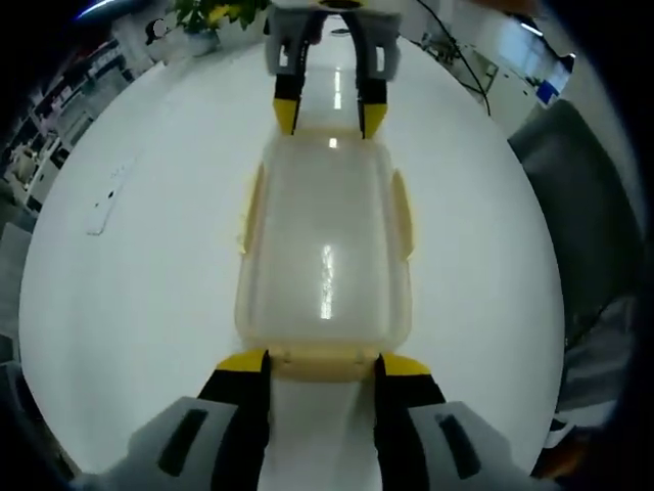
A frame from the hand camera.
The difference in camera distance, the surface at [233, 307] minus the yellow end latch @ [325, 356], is 28 mm.
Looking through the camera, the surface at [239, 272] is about 142 mm away.
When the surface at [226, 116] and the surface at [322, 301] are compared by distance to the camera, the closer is the surface at [322, 301].
